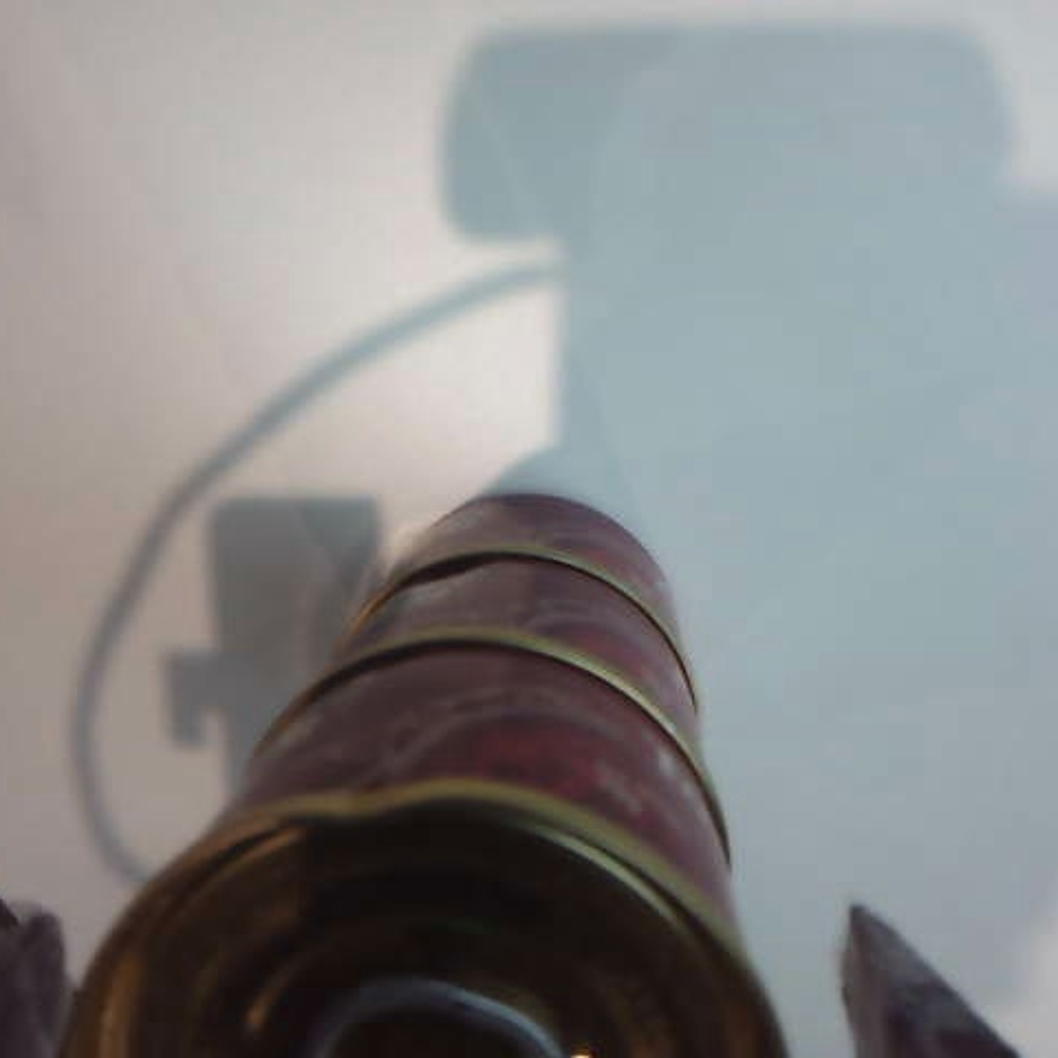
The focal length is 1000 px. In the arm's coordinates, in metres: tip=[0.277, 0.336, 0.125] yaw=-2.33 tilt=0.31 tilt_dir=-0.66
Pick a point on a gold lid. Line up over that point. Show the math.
Gold lid: pixel (424, 948)
Spot straight below the gripper: (521, 621)
Offset right in the picture ~ 0.000 m
Offset up in the picture ~ 0.011 m (measured parallel to the ground, though from here the point appears below the landing spot)
Picture right, in the arm's axes = (cos(yaw), sin(yaw)) = (cos(-2.33), sin(-2.33)) = (-0.688, -0.725)
Picture up, in the arm's axes = (-sin(yaw), cos(yaw)) = (0.725, -0.688)
Move = offset right * picture right + offset up * picture up = 0.000 * (-0.688, -0.725) + 0.011 * (0.725, -0.688) = (0.008, -0.008) m
Target = tip + move = (0.277, 0.336) + (0.008, -0.008) = (0.285, 0.328) m
Length of the move = sqrt(0.008**2 + (-0.008)**2) = 0.011 m
Lined up to begin with (within 0.02 m)? 0.011 < 0.02, so yes
